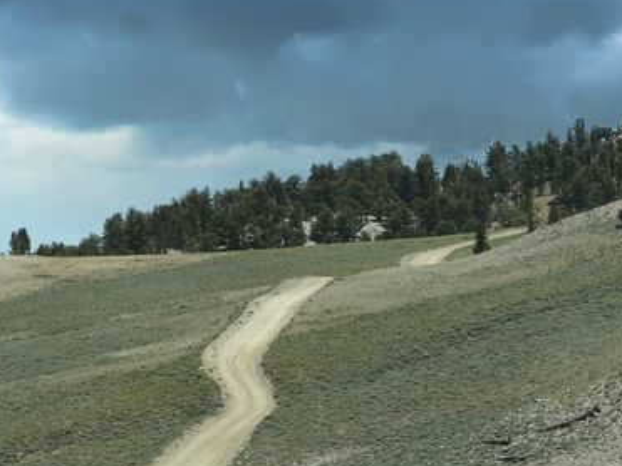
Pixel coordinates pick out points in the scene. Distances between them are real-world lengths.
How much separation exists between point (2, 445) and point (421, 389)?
2382cm

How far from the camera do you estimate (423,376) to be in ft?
215

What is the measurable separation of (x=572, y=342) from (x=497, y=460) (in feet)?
57.3

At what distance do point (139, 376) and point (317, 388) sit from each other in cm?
1229

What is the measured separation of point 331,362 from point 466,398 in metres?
14.2

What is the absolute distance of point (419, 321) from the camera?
255 feet

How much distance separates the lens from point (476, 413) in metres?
56.6

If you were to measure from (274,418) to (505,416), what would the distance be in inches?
548

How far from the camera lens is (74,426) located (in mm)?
62130

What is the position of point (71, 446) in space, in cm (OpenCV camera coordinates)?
(-1328, 1185, 5982)

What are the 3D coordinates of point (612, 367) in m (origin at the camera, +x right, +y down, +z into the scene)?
(15.38, 6.98, 56.84)

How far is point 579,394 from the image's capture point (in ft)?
179

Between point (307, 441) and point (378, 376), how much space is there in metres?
11.5

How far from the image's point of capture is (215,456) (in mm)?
56863

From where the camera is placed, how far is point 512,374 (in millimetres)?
61611

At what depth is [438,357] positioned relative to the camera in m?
69.0

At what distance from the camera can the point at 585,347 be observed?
62777 millimetres

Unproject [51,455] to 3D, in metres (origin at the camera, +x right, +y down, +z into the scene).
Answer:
(-14.18, 12.13, 58.85)
